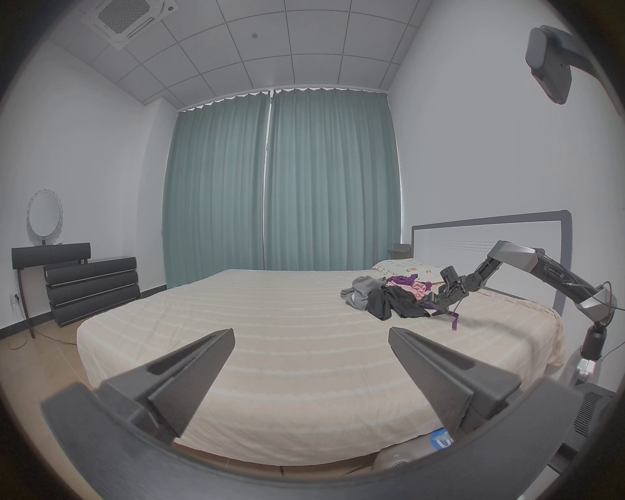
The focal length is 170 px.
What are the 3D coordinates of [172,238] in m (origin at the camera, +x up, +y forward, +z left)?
(0.167, 1.977, 1.993)

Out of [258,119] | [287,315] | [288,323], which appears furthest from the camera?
[258,119]

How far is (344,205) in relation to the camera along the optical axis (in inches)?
76.21

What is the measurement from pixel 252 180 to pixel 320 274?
141.1 centimetres

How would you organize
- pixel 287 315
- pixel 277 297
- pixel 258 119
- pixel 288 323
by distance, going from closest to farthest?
1. pixel 288 323
2. pixel 287 315
3. pixel 277 297
4. pixel 258 119

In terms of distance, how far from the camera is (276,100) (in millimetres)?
1848

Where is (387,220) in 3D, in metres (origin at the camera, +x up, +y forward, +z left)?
(0.368, 1.971, -0.933)

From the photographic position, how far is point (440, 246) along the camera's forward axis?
1204mm

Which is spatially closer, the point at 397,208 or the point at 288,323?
the point at 288,323

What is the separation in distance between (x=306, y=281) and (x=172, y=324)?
3.007ft

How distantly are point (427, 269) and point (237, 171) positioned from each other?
7.447 ft

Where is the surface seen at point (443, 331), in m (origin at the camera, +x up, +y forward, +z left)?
(-0.283, 0.455, -0.457)

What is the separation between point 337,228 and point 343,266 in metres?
0.455

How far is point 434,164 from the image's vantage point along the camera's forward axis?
122.1 cm

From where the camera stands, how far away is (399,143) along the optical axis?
178.0 cm

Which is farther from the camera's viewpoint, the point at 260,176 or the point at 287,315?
the point at 260,176

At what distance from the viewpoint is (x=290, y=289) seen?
1.023 meters

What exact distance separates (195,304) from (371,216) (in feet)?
6.311

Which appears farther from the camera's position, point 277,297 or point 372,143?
point 372,143

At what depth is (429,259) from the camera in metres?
1.343

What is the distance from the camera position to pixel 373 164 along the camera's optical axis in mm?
1912

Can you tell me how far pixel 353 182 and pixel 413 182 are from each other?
27.37 inches

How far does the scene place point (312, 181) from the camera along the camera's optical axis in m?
1.923
